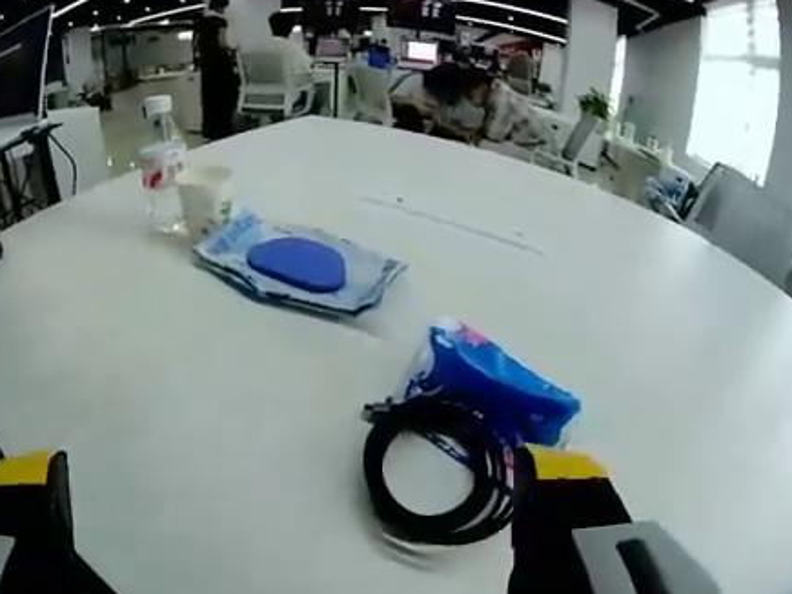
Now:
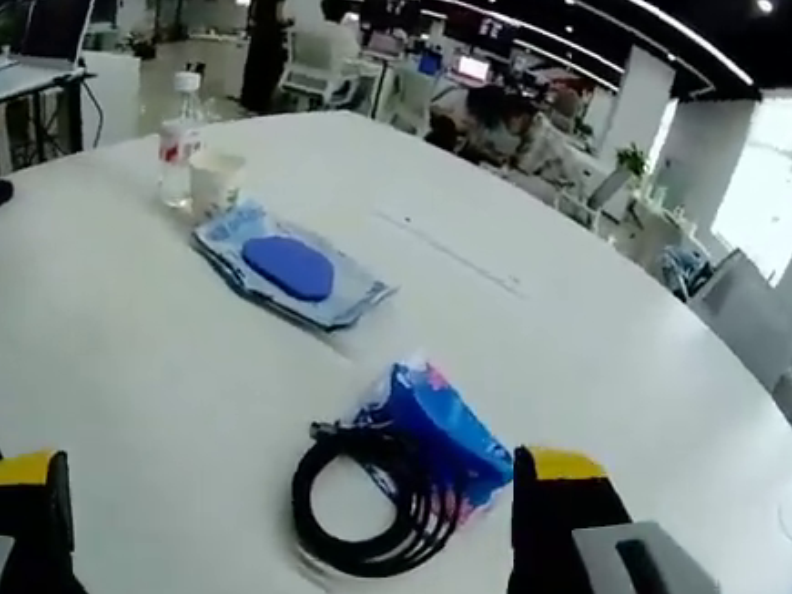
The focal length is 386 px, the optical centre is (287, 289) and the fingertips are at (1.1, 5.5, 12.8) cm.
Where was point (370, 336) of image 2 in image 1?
[393, 312]
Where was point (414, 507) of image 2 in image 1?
[490, 466]
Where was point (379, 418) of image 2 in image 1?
[428, 386]
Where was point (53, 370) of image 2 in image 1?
[77, 410]
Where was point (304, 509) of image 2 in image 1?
[381, 491]
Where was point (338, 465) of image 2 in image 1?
[402, 442]
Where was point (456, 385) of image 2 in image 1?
[493, 339]
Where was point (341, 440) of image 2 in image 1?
[398, 416]
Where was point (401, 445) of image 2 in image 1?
[458, 409]
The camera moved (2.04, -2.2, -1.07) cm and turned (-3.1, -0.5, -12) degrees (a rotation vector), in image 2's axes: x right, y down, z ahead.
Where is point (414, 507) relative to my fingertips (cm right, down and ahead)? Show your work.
Same point in image 1: (490, 466)
Lens distortion: too large to triangulate
Depth by eye ≈ 22.8 cm
Right of the camera ≈ 8.8 cm
Down from the camera ≈ 15.3 cm
From the fingertips = (right, down, depth) - fingertips = (8.8, 15.3, 22.8) - (1.1, 5.5, 12.8) = (7.7, 9.8, 10.0) cm
Between the fingers? no
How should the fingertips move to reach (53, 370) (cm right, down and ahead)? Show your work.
Same point in image 1: (77, 410)
Lens distortion: too large to triangulate
Depth by eye ≈ 26.9 cm
Right of the camera ≈ -19.2 cm
Down from the camera ≈ 6.7 cm
From the fingertips = (right, down, depth) - fingertips = (-19.2, 6.7, 26.9) - (1.1, 5.5, 12.8) = (-20.3, 1.2, 14.1) cm
Between the fingers? no
